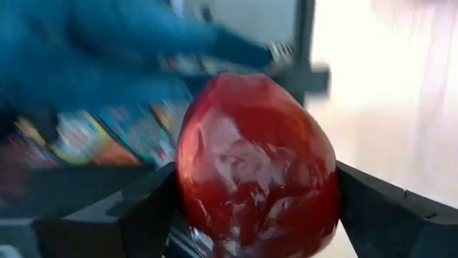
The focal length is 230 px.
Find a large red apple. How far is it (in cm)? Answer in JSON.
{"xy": [256, 158], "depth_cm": 7.7}
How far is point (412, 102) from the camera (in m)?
0.154
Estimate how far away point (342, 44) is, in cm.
18.7
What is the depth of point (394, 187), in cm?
7.6
